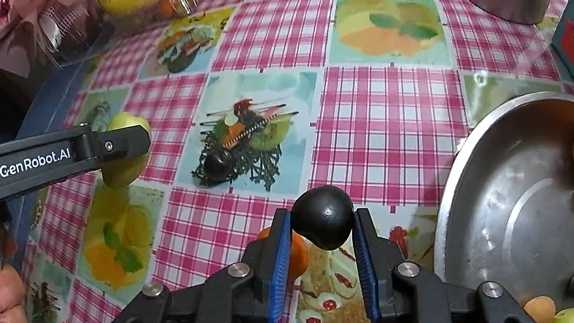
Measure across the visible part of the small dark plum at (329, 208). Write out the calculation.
Actual size ≈ 2.7 cm
Edges: (307, 239), (342, 190)
Size in pixels = √((342 - 307)² + (239 - 190)²) = 60 px
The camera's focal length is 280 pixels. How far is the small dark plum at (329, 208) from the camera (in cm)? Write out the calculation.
Distance from the camera = focal length · actual size / size in pixels = 280 · 2.7 / 60 = 12.6 cm
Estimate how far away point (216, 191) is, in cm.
21.7
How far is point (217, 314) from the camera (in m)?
0.056
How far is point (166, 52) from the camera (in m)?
0.314
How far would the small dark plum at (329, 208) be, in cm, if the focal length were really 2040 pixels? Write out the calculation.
Distance from the camera = focal length · actual size / size in pixels = 2040 · 2.7 / 60 = 91.8 cm
